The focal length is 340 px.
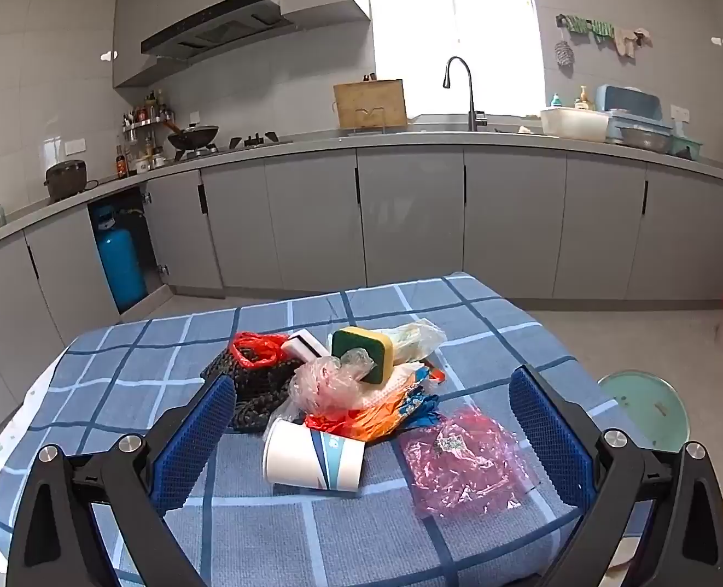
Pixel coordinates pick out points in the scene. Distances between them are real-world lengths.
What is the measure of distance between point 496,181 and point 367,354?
1.097 m

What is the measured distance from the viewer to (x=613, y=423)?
0.973 feet

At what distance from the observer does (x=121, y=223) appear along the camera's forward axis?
159.2 cm

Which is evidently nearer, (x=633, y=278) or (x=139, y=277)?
(x=633, y=278)

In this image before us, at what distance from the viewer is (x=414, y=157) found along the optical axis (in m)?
1.218

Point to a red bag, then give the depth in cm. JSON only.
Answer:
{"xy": [258, 347], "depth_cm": 38.9}

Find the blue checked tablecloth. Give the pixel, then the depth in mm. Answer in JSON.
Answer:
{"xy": [275, 535], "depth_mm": 244}

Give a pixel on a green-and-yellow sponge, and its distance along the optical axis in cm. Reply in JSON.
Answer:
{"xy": [378, 357], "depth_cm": 36.1}

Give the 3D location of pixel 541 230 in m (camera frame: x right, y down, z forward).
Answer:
(0.732, -0.249, 1.224)

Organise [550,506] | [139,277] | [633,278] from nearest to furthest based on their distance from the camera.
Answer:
[550,506] → [633,278] → [139,277]

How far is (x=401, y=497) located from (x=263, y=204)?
1.415m

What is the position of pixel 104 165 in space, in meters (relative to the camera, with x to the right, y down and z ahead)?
(-1.738, -0.828, 1.657)

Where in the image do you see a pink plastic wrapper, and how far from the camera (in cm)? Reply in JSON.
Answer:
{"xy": [460, 464], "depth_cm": 26.5}

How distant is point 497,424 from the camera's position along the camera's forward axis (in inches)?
11.42

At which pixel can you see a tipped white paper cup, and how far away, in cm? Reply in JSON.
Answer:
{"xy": [313, 459], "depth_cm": 27.1}

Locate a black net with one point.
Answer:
[253,388]

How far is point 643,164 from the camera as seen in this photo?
3.134 feet

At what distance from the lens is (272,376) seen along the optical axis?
0.393 m

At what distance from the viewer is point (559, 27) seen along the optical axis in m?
1.158

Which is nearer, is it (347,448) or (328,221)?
(347,448)

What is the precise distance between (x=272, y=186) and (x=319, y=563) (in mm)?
1429

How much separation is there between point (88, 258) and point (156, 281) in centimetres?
63.8

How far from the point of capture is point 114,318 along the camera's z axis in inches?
56.68
